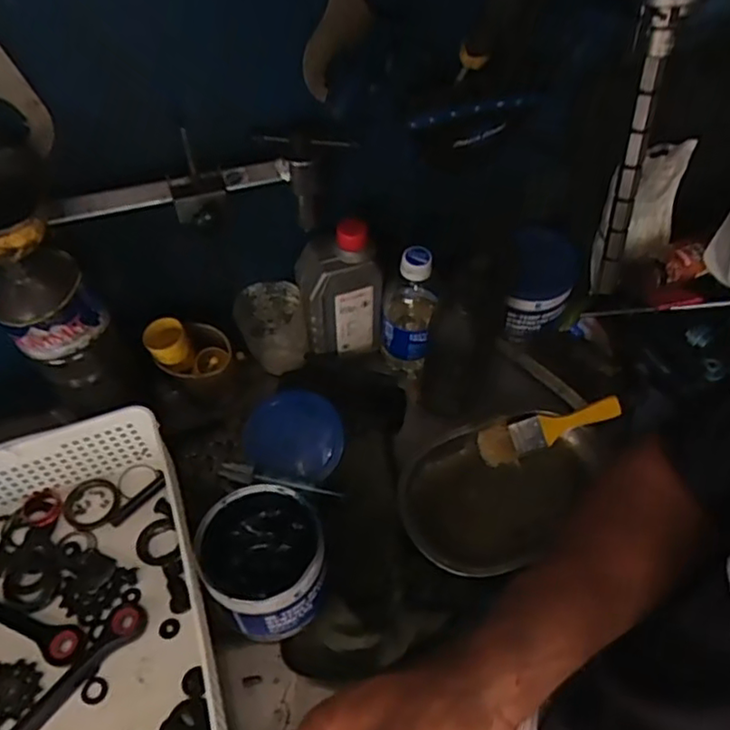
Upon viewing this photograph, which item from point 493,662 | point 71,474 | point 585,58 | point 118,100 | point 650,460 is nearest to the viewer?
point 493,662

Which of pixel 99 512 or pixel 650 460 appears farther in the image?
pixel 99 512

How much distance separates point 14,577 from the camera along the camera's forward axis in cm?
57.8

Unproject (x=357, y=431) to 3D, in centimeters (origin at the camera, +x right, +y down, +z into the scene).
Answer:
(-0.6, 6.8, 64.6)

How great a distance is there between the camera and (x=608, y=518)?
39.1 cm

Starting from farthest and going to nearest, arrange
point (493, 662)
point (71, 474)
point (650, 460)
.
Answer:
1. point (71, 474)
2. point (650, 460)
3. point (493, 662)

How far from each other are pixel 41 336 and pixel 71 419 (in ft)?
0.401

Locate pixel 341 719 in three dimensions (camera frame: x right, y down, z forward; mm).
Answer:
(-11, 171, 305)

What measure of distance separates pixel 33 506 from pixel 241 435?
8.01 inches

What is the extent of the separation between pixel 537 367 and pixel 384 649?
13.76 inches

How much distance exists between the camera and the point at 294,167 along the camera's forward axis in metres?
0.557

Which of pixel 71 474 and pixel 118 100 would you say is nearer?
pixel 118 100

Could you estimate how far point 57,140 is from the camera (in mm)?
510

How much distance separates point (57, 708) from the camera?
508 mm

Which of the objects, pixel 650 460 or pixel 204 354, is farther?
pixel 204 354

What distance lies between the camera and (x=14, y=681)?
1.710 feet

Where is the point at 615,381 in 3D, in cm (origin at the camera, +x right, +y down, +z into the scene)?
(28.7, 1.9, 71.9)

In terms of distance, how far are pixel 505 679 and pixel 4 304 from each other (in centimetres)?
45.8

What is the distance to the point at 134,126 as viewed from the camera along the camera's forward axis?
508 millimetres

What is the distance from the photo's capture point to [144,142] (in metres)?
0.517

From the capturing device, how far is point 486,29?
501mm

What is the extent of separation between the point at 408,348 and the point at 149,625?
360 mm

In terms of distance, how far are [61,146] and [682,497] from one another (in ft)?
1.697
